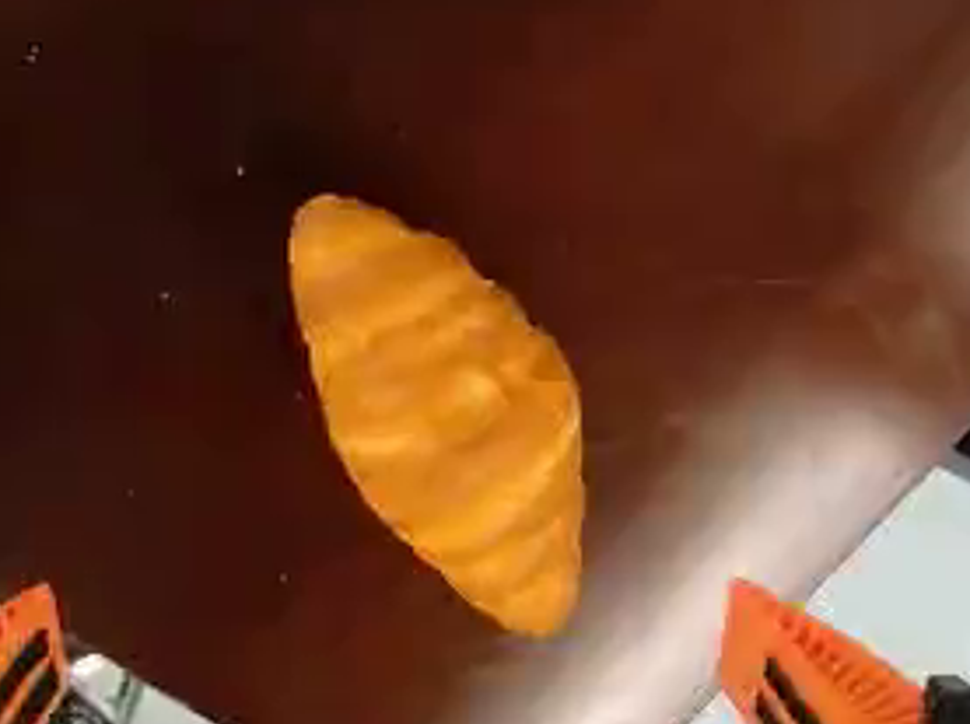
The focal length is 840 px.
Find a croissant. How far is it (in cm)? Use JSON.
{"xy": [453, 414], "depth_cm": 21.4}
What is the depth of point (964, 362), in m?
0.269
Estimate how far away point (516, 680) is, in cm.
28.7
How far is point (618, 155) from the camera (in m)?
0.244
